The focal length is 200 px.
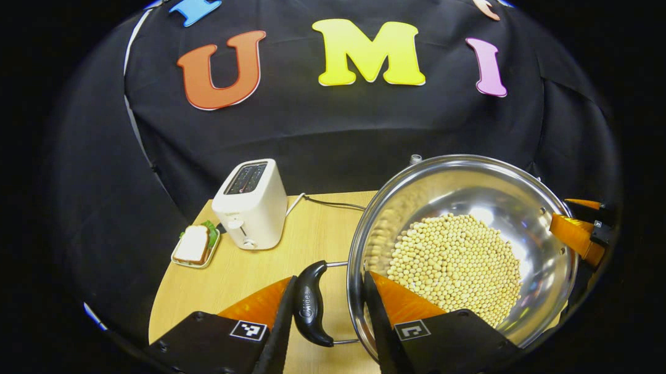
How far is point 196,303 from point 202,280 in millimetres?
73

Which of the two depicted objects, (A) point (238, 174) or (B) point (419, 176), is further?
(A) point (238, 174)

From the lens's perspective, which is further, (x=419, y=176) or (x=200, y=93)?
(x=200, y=93)

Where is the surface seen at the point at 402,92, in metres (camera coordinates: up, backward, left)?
(0.347, -0.536, -0.219)

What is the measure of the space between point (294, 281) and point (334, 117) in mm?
559

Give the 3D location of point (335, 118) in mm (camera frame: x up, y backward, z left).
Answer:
(243, -583, -8)

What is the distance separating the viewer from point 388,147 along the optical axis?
0.623m

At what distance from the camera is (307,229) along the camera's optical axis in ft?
1.587

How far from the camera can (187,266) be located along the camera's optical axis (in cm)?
36.9

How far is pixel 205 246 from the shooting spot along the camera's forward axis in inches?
15.41

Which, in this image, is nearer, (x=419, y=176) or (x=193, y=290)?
(x=419, y=176)

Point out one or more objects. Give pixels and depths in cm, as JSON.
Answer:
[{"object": "pot", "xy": [498, 195], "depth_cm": 17.6}]

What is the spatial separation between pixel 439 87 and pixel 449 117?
0.418 feet

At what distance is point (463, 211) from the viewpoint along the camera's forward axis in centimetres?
19.9

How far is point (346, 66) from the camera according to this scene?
489mm

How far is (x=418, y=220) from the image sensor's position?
0.202 metres

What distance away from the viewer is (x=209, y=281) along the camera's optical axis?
0.340m

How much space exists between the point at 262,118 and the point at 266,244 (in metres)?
0.423
